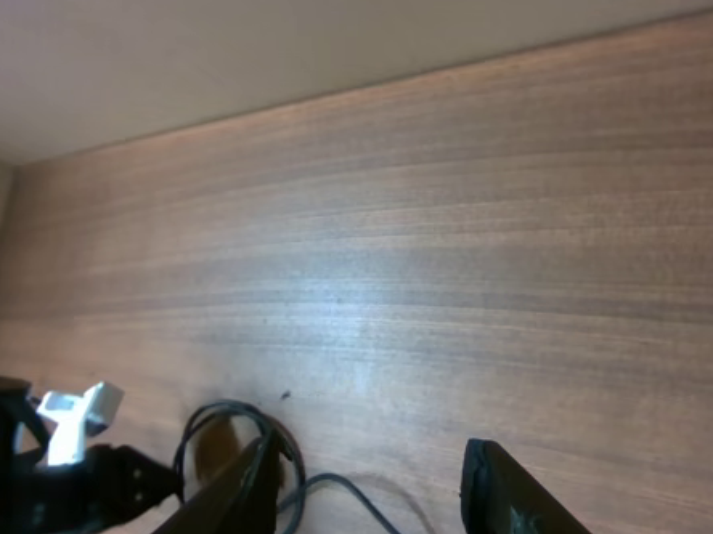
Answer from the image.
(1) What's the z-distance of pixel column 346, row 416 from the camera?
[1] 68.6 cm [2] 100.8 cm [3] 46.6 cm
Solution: 3
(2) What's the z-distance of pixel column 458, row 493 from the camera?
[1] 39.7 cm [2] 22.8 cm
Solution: 1
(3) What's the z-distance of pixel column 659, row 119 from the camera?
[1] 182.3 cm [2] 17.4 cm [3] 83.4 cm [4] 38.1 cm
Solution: 4
